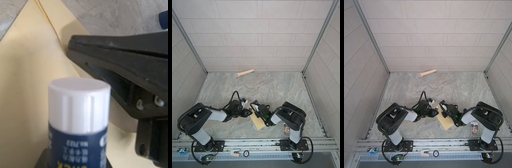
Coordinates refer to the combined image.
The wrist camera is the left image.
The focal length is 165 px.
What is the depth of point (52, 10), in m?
0.118
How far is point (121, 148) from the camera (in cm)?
14.3
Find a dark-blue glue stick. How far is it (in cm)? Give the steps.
Pixel: (77, 136)
Edge pixels: (48, 138), (106, 141)
Size in the image = sqrt((106 - 48)^2 + (141 - 138)^2) = 58 px
Real size ≈ 2.2 cm
Distance from the camera = focal length * real size / size in the image = 165 * 2.2 / 58 = 6.3 cm
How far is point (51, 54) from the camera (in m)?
0.111
